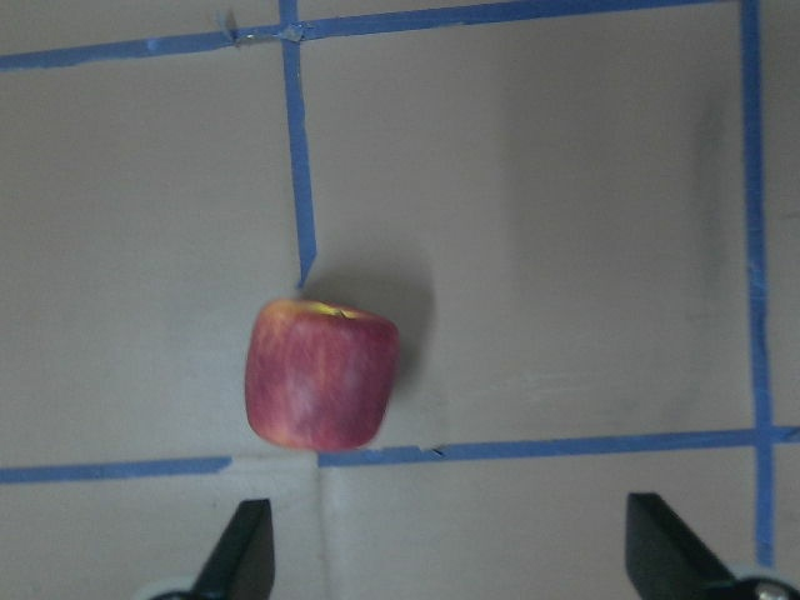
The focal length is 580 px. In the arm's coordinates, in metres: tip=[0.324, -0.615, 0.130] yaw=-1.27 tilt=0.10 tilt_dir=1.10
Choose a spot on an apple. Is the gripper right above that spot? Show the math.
Apple: at (320, 369)
Spot straight below the gripper: (446, 401)
Offset right in the picture ~ -0.062 m
Offset up in the picture ~ 0.020 m
Picture right, in the arm's axes = (cos(yaw), sin(yaw)) = (cos(-1.27), sin(-1.27)) = (0.296, -0.955)
Picture up, in the arm's axes = (-sin(yaw), cos(yaw)) = (0.955, 0.296)
Move = offset right * picture right + offset up * picture up = -0.062 * (0.296, -0.955) + 0.020 * (0.955, 0.296) = (0.001, 0.065) m
Target = tip + move = (0.324, -0.615) + (0.001, 0.065) = (0.325, -0.550) m
Length of the move = sqrt(0.001**2 + 0.065**2) = 0.065 m
Lined up (within 0.02 m)? 0.065 >= 0.02, so no
